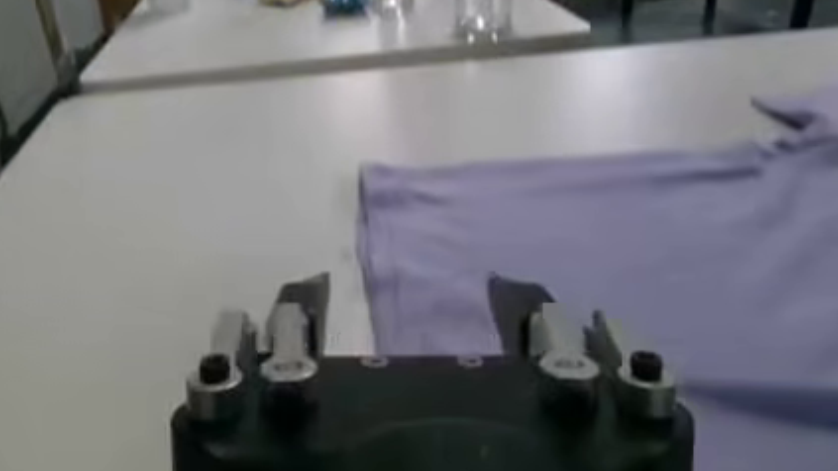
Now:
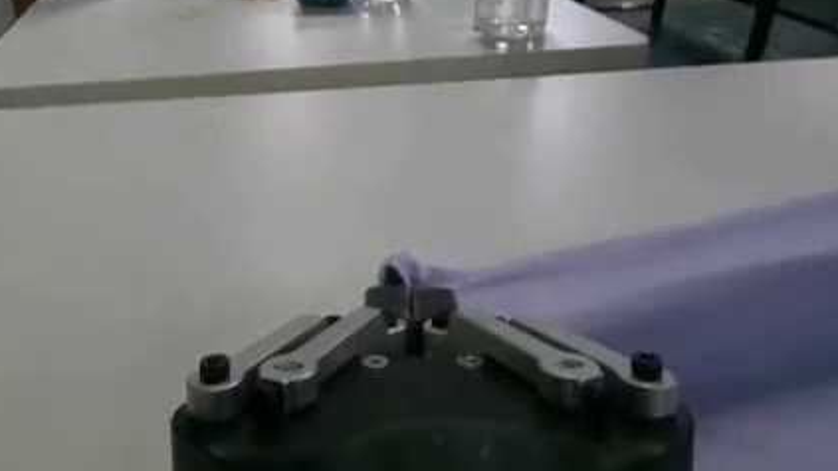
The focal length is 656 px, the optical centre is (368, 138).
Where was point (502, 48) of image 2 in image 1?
[471, 38]
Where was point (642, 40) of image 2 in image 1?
[584, 27]
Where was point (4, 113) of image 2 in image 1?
[114, 95]
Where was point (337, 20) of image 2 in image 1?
[353, 22]
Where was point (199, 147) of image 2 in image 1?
[240, 112]
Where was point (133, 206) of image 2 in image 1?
[197, 146]
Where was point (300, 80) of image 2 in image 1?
[317, 67]
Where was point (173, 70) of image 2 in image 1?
[226, 63]
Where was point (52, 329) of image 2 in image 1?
[151, 205]
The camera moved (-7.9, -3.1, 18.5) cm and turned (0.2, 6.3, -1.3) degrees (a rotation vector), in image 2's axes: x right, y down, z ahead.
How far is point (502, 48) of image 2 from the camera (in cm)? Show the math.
In image 1: (471, 38)
Lens distortion: small
Corrected for the turn = (471, 38) rotated by (-0.2, -6.3, 1.3) degrees = (400, 43)
Parallax in x = 400 - 502 = -102 px
Pixels from centre = 400 - 368 = 32 px
Depth = (focal length * move right - pixels from centre * move ahead) / parallax = (656 * (-7.9) - 32 * 18.5) / (-102) = (-5182.4 - 592) / (-102) = -5774.4 / (-102) = 56.6 cm
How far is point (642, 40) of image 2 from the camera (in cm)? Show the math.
In image 1: (584, 27)
Lens distortion: small
Corrected for the turn = (584, 27) rotated by (-0.2, -6.3, 1.3) degrees = (509, 37)
Parallax in x = 509 - 642 = -133 px
Pixels from centre = 509 - 368 = 141 px
Depth = (focal length * move right - pixels from centre * move ahead) / parallax = (656 * (-7.9) - 141 * 18.5) / (-133) = (-5182.4 - 2608.5) / (-133) = -7790.9 / (-133) = 58.6 cm
